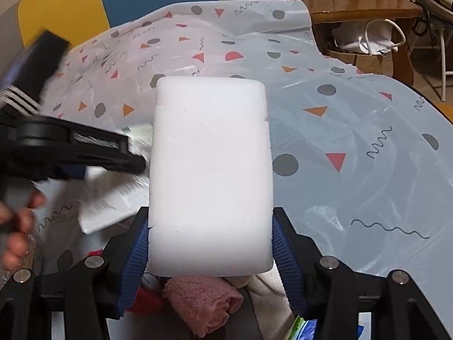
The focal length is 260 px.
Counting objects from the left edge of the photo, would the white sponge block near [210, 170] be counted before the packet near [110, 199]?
No.
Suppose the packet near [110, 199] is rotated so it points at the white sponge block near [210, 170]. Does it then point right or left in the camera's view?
Right.
